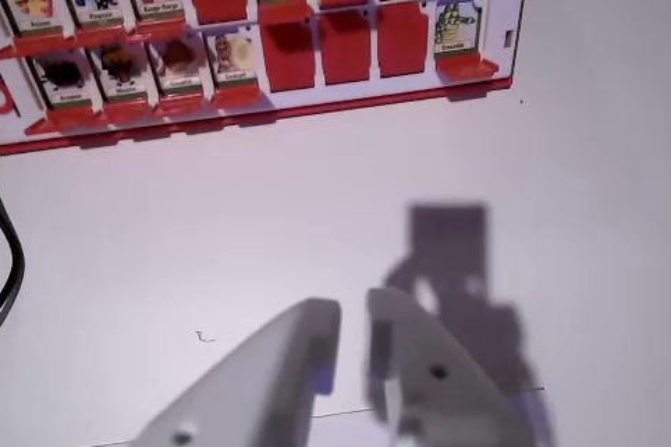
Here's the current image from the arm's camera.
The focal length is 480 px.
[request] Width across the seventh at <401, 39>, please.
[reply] 27 millimetres
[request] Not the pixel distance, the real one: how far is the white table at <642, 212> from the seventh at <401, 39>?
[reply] 171 millimetres
